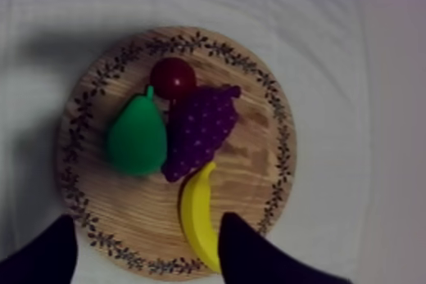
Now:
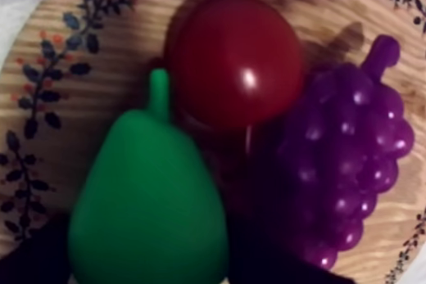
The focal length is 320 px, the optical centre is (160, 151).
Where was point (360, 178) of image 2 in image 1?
[211, 121]
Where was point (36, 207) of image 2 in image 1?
[85, 124]
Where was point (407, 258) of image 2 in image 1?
[272, 215]
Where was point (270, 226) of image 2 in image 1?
[178, 141]
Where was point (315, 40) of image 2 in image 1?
[204, 83]
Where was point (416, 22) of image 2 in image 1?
[258, 80]
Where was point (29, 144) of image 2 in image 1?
[91, 98]
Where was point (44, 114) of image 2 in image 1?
[100, 89]
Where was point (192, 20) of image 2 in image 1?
[157, 65]
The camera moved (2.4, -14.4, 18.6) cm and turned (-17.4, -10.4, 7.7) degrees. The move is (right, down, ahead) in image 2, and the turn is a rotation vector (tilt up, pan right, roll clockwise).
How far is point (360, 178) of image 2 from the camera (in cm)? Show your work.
Same point in image 1: (211, 121)
Lens distortion: too large to triangulate
Depth ≈ 9.8 cm
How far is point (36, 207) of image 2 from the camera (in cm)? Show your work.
Same point in image 1: (85, 124)
Lens distortion: too large to triangulate
Depth ≈ 13.0 cm
